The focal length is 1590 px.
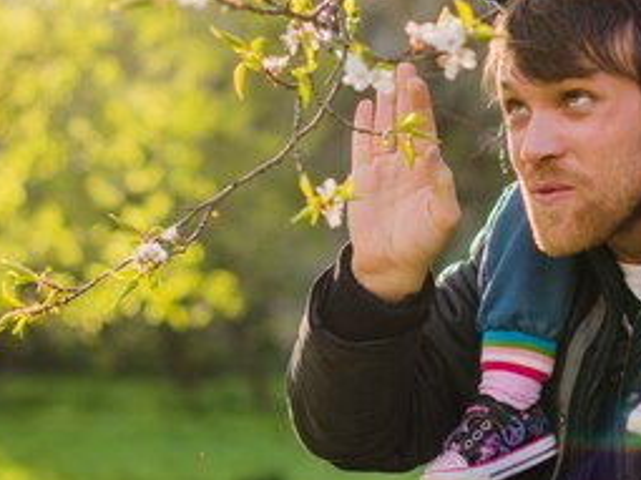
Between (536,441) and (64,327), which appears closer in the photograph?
(536,441)

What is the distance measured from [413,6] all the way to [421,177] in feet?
46.4

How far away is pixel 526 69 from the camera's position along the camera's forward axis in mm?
2164

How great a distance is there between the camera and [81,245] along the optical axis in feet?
49.8

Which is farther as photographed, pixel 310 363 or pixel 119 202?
pixel 119 202

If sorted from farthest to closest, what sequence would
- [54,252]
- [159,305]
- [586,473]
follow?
[54,252] → [159,305] → [586,473]

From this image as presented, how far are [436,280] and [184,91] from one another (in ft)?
32.5

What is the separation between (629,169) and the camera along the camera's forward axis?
2.16 metres

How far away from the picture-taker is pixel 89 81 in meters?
15.2

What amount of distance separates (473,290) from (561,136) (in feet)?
1.59

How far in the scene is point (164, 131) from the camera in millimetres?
11549

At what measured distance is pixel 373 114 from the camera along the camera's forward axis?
227 cm

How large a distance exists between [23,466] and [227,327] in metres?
4.44

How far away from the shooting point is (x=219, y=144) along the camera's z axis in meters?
15.7

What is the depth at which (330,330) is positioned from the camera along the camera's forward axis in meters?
2.24

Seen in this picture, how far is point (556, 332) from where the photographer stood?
7.52 ft

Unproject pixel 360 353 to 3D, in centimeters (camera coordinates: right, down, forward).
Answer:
(6, 16, 222)

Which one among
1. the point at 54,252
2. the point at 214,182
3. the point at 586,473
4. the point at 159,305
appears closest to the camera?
the point at 586,473

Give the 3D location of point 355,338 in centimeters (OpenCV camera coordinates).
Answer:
(5, 14, 223)

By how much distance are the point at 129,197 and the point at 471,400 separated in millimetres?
12967

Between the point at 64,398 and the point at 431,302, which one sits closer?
the point at 431,302

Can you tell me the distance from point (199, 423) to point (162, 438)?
1.04m

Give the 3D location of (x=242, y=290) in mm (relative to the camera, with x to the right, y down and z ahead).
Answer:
(-783, 502, 15990)
